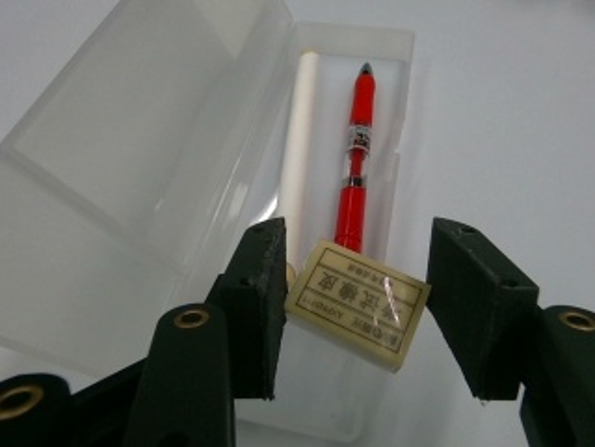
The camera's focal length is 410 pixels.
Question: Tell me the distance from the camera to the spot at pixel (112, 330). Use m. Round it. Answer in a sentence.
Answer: The image puts the spot at pixel (112, 330) at a depth of 0.14 m.

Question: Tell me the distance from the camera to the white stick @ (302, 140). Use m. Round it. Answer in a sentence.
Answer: The image puts the white stick @ (302, 140) at a depth of 0.20 m.

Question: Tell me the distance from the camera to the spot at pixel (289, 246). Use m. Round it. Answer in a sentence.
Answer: The image puts the spot at pixel (289, 246) at a depth of 0.17 m.

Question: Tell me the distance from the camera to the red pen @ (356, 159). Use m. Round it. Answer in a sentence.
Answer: The image puts the red pen @ (356, 159) at a depth of 0.19 m.

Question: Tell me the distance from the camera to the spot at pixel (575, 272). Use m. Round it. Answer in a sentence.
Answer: The image puts the spot at pixel (575, 272) at a depth of 0.16 m.

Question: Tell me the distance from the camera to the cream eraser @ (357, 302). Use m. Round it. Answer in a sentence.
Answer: The image puts the cream eraser @ (357, 302) at a depth of 0.09 m.

